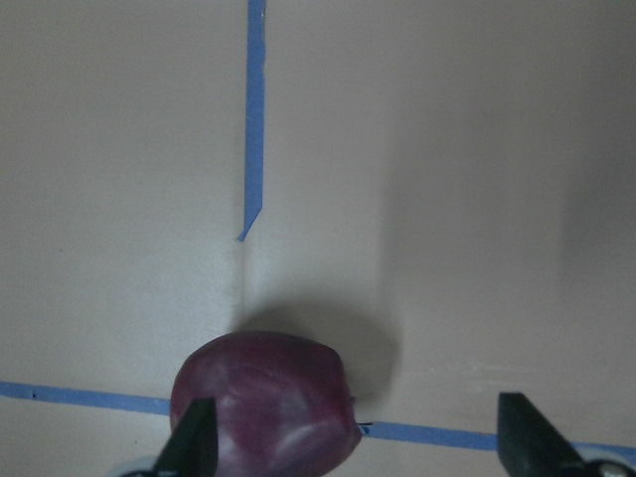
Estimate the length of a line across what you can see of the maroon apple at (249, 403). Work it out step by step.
Real span ≈ 8.2 cm
Endpoints: (171, 403), (352, 403)
Span in the image = 352 - 171 = 181 px
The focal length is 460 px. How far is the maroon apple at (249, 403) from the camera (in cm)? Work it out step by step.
Depth = focal length * real span / span in the image = 460 * 8.2 / 181 = 20.8 cm
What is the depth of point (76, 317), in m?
0.271
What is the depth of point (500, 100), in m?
0.221
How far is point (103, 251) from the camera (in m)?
0.263
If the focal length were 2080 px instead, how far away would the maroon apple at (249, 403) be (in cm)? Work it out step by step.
Depth = focal length * real span / span in the image = 2080 * 8.2 / 181 = 94.2 cm
